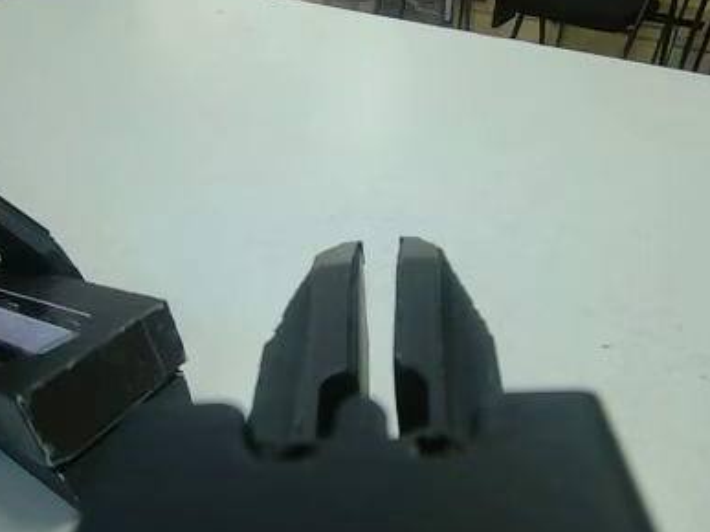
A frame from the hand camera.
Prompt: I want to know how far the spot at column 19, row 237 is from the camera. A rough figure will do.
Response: 21 cm

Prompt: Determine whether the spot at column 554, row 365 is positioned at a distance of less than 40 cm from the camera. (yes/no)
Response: yes

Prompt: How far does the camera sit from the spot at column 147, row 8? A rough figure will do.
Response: 69 cm

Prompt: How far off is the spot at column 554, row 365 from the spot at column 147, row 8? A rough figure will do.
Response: 68 cm

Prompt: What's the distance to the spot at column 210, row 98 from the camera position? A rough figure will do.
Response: 46 cm

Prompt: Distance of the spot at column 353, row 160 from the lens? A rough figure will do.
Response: 37 cm

